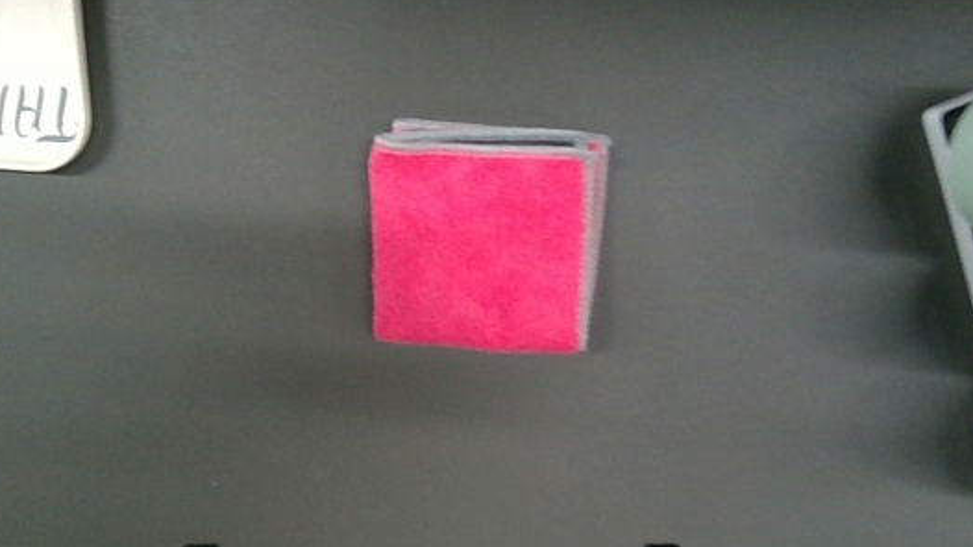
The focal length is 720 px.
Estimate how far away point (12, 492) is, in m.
0.481
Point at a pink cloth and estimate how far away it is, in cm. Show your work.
Position in the image: (487, 213)
Endpoints: (373, 230), (598, 245)
Size in the image = √((598 − 373)² + (245 − 230)²) = 225 px
True size ≈ 12.3 cm
Depth = focal length × true size ÷ size in the image = 720 × 12.3 ÷ 225 = 39.4 cm
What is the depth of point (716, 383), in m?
0.413
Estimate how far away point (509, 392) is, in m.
0.427
